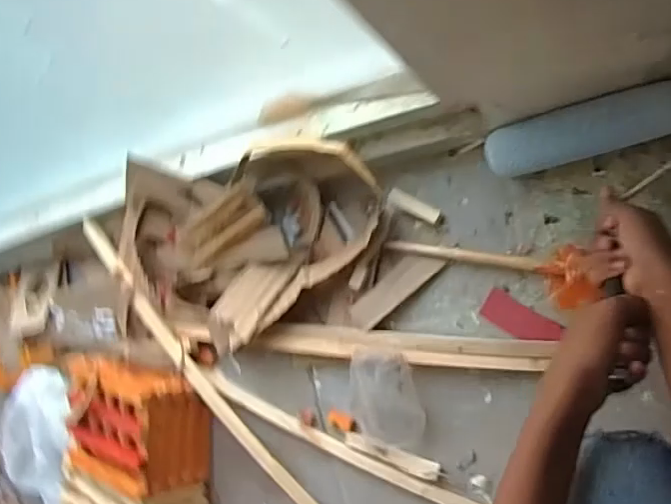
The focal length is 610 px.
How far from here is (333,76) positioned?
683 mm

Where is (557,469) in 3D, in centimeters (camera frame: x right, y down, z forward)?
(14.7, 15.7, 39.5)

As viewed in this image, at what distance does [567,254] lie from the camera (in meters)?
0.662

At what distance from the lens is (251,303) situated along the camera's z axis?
80.1 centimetres

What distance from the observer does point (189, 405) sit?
839 millimetres

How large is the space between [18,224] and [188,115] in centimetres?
48.5

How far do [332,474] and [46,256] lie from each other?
629 mm

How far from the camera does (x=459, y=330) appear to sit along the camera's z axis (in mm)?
734

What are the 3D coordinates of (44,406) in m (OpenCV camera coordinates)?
(-0.553, 0.281, 1.009)

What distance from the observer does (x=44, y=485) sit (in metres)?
0.998

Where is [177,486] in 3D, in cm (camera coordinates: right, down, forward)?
(-24.9, 33.3, 82.9)

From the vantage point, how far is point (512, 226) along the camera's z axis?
28.03 inches

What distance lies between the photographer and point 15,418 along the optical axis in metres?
1.052

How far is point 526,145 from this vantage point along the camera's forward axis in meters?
0.650
